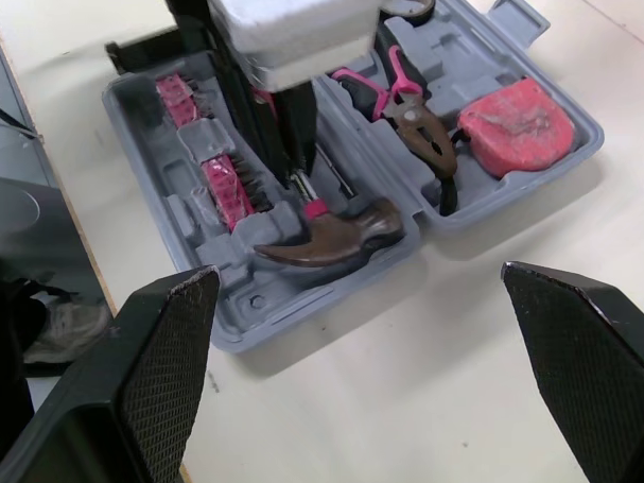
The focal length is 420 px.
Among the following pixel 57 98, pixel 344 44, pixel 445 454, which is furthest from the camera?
pixel 57 98

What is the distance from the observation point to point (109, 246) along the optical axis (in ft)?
0.925

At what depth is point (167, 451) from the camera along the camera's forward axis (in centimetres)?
6.7

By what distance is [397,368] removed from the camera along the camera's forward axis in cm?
20.1

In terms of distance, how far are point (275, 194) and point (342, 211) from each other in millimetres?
41

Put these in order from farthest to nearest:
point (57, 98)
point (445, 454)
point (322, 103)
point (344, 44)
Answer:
point (57, 98) → point (322, 103) → point (445, 454) → point (344, 44)

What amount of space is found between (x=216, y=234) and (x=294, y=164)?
56 mm

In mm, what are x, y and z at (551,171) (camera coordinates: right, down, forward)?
(121, -37, 218)

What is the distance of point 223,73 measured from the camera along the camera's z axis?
176 millimetres

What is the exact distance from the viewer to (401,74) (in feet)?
0.826

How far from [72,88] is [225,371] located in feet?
0.935

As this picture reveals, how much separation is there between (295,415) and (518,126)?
19.3cm

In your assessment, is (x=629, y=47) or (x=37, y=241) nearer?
(x=629, y=47)

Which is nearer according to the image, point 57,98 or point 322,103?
point 322,103

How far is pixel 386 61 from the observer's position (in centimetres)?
26.4

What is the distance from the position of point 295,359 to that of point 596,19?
319mm

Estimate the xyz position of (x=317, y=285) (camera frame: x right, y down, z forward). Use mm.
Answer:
(-2, 22, 213)

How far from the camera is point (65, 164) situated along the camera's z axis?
312mm

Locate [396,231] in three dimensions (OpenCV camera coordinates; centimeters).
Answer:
(3.7, -0.5, 21.1)

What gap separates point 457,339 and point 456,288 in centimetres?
2.7

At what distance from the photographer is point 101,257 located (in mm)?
280

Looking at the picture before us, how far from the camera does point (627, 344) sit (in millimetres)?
61

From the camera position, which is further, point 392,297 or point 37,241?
point 37,241
